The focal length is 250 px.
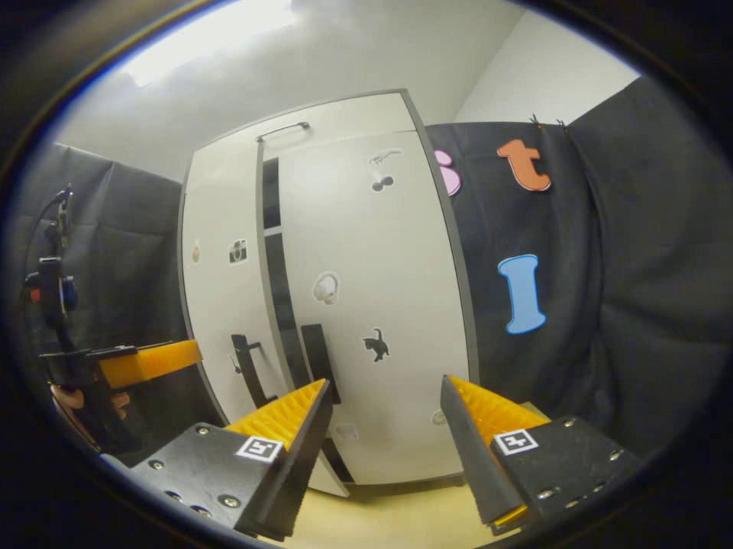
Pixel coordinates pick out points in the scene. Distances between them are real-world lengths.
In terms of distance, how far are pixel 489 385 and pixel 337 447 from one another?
68.8cm

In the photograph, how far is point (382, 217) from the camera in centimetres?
37.1

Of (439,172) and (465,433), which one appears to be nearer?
(465,433)

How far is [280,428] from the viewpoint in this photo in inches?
3.33

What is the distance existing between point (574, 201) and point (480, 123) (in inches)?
23.65

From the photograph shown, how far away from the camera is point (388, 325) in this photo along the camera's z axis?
0.353 meters

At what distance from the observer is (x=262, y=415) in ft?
0.306

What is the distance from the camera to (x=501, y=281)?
0.794m

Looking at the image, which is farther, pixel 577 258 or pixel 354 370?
pixel 577 258

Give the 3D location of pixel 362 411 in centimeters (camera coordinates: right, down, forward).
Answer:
(-1.0, 25.9, 35.2)

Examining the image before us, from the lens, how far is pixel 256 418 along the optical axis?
0.296 feet

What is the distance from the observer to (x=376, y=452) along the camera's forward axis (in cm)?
34.6

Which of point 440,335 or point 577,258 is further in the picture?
point 577,258

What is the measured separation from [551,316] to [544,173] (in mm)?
663

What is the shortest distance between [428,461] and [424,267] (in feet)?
1.384

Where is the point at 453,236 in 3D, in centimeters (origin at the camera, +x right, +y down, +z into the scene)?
(13.0, -6.5, 34.8)

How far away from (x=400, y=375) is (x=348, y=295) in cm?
16.1

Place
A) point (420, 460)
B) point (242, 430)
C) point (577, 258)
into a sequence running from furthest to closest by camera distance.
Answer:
point (577, 258), point (420, 460), point (242, 430)

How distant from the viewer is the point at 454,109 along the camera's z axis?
1.906 meters

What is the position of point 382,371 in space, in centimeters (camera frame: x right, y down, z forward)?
(2.3, 16.9, 35.0)

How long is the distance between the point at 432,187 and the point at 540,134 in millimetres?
1012

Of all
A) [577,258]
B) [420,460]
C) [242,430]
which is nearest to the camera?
[242,430]

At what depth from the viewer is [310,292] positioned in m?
0.379
